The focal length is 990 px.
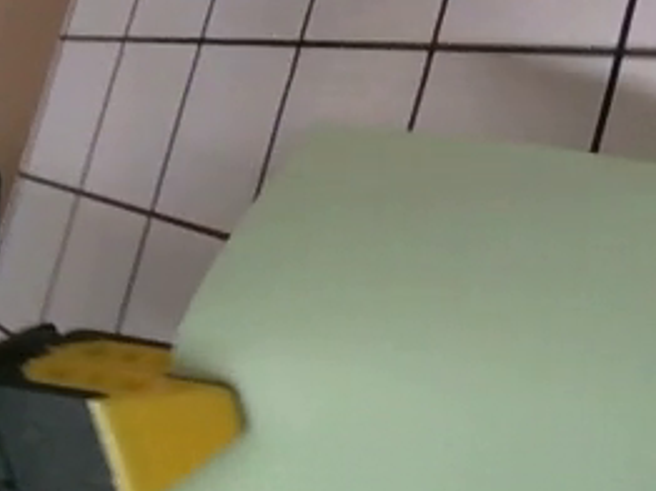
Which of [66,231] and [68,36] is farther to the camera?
[68,36]

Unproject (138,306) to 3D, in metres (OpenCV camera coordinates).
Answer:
(-0.099, 0.032, 0.560)

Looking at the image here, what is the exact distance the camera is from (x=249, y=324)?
0.31m

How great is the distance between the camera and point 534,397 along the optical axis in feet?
0.95

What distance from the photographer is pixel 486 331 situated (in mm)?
294

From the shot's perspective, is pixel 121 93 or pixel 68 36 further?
pixel 68 36

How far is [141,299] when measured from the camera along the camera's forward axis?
55.9 cm

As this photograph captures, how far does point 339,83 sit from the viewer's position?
457 millimetres

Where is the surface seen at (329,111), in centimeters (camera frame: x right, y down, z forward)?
(0.2, -6.2, 45.9)

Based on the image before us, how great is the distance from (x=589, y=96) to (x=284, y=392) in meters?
0.14

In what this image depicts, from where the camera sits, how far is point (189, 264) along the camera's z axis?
0.53 meters

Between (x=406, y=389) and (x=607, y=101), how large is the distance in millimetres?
122

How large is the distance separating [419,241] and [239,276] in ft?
0.19

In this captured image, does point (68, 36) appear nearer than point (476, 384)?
No

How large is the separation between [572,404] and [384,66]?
198 millimetres

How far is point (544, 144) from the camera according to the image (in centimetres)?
34.8

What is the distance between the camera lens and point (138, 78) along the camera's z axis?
62.4cm
